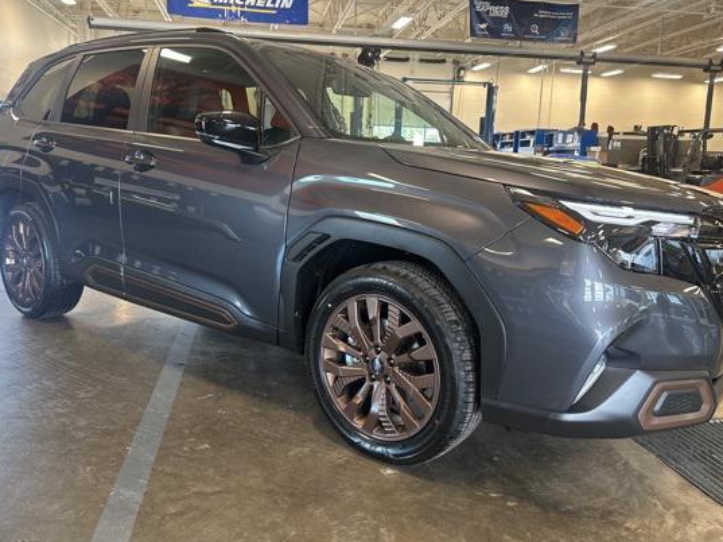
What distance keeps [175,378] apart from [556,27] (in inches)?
537

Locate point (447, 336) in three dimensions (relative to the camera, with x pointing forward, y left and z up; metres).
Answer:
(2.05, -0.29, -0.22)

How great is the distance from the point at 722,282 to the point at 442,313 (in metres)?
0.92

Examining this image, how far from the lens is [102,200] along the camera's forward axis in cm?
309

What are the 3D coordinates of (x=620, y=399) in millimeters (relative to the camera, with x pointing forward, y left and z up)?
(1860, -798, -397)

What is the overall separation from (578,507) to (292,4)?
1211cm

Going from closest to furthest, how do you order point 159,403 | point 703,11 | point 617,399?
point 617,399 < point 159,403 < point 703,11

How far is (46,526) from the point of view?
6.16 ft

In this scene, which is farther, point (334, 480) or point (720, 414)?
point (720, 414)

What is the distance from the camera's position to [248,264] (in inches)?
100

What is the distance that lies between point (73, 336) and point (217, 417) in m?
1.55

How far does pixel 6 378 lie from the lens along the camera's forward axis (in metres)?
3.02

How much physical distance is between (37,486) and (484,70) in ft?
99.4

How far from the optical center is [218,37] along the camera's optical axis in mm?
2826

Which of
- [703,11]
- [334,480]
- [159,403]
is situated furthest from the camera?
[703,11]

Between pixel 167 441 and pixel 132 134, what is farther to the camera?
pixel 132 134

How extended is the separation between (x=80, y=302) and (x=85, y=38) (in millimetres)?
21546

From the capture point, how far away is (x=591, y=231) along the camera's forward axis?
186 cm

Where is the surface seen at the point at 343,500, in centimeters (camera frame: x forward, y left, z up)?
(208, 6, -79)

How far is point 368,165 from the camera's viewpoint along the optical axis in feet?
7.37

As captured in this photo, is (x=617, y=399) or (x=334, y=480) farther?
(x=334, y=480)

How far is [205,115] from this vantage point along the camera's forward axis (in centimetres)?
237

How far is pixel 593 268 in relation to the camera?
183 centimetres
